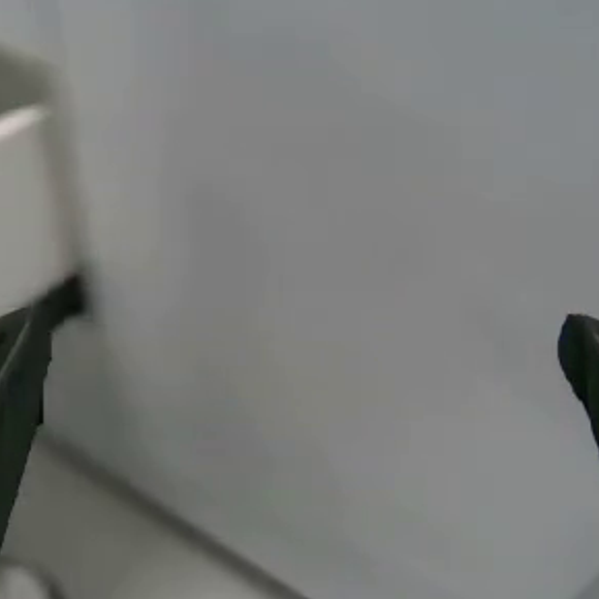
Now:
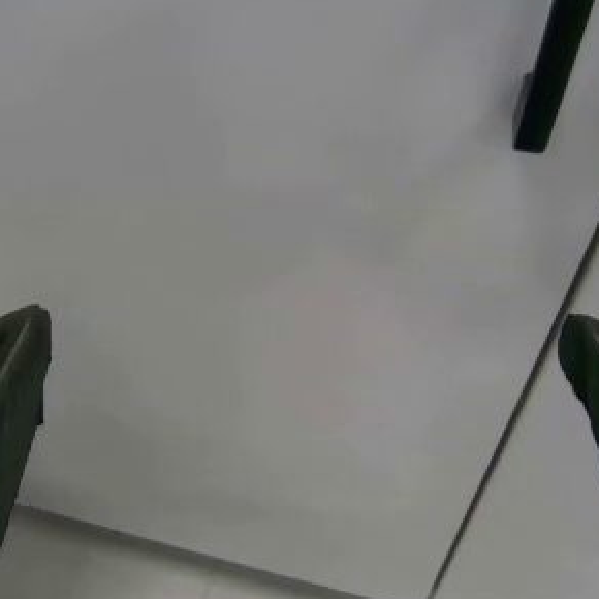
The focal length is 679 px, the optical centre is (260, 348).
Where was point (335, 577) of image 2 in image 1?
out of view
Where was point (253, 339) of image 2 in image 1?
[397, 390]
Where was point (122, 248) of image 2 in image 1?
[301, 272]
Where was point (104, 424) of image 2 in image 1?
[221, 425]
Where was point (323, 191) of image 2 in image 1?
[521, 272]
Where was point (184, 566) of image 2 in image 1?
[244, 580]
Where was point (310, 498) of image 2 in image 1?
[398, 557]
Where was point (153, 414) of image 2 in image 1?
[272, 430]
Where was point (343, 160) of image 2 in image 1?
[553, 248]
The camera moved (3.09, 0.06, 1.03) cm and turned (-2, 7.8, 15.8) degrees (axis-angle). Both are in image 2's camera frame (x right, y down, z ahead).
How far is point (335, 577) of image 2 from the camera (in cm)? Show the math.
Same point in image 1: out of view, so can't triangulate
Depth by eye ≈ 57.7 cm
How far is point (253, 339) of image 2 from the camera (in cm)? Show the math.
Same point in image 1: (397, 390)
Lens distortion: small
With the camera's turn undone = (397, 390) rotated by (2, -7.8, -15.8) degrees = (307, 340)
Shift in x = 307 - 253 = 54 px
Pixels from centre = 307 - 260 = 47 px
Depth = (focal length · move right - pixels from centre · move ahead) / shift = (679 · 3.09 - 47 · 1.03) / 54 = (2098.11 - 48.41) / 54 = 2049.7 / 54 = 38.0 cm
